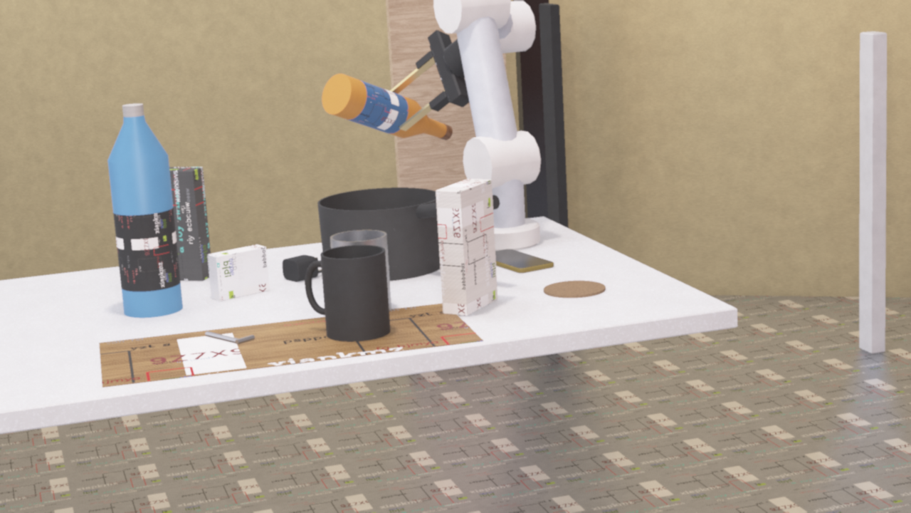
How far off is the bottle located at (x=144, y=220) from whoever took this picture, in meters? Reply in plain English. About 2.24 metres from the camera.
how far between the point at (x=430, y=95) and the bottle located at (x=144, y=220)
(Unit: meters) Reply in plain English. 2.47 metres or so.
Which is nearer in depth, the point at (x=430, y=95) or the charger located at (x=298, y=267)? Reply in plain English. The charger located at (x=298, y=267) sits closer.
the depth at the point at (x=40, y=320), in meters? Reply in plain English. I'd estimate 2.29 metres.
